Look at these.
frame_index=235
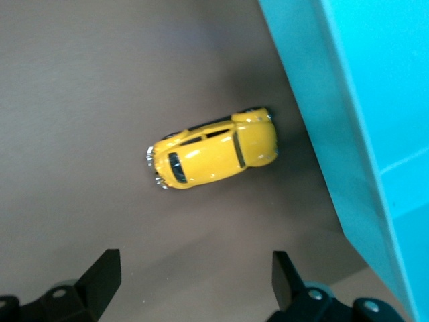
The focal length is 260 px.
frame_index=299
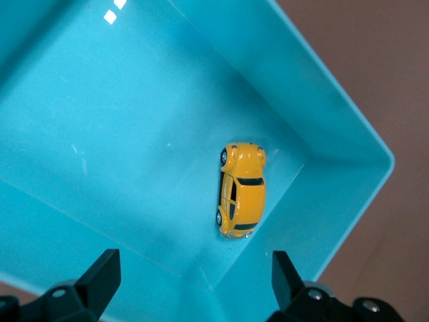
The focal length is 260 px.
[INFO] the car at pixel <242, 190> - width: 0.050 meters.
